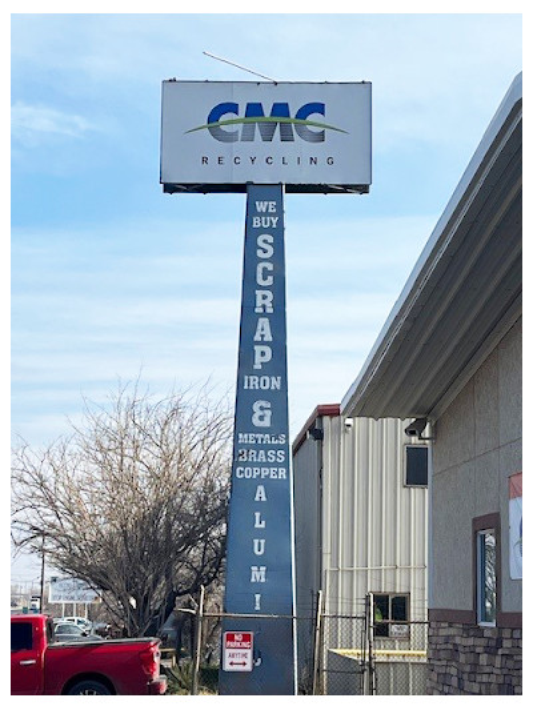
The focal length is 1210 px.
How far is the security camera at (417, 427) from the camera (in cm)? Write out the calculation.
Endpoints: (405, 428), (426, 427)
Real size ≈ 31.2 cm
Size in pixels = √((426 − 405)² + (428 − 427)²) = 21 px
Distance from the camera = focal length × real size / size in pixels = 1210 × 31.2 / 21 = 1797.7 cm
